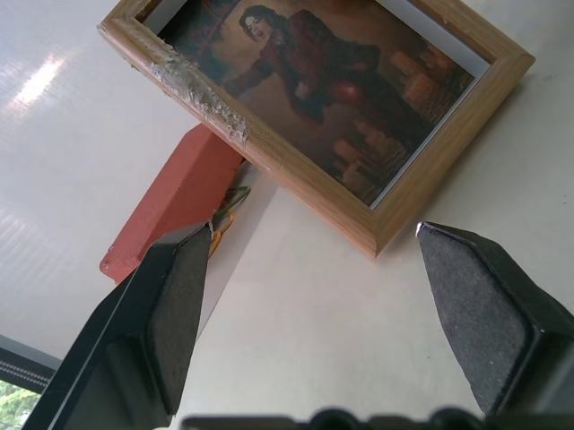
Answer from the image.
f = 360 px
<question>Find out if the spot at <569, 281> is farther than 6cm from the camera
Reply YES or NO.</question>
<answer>YES.</answer>
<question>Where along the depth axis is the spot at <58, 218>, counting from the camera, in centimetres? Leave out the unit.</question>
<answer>54.2</answer>
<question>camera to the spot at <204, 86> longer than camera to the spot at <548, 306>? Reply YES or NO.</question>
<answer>YES.</answer>
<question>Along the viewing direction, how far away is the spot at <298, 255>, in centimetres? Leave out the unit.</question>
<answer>24.1</answer>
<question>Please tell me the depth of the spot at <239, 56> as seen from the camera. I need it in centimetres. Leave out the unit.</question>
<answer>19.6</answer>
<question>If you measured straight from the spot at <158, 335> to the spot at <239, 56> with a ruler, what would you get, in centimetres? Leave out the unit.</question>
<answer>17.2</answer>
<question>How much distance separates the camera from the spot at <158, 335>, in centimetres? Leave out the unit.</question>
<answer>6.5</answer>
